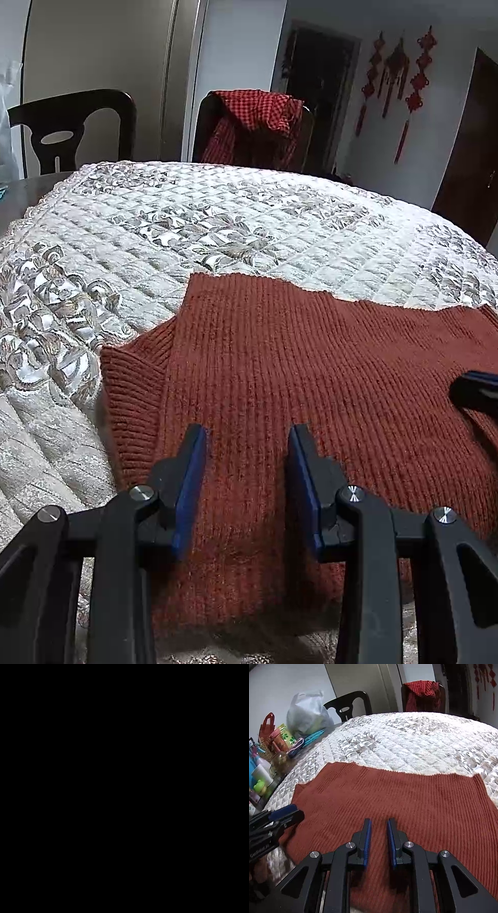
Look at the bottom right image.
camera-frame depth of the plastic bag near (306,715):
59 cm
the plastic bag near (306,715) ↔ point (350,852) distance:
87 cm
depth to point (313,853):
6 cm
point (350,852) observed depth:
7 cm
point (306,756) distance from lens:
40 cm
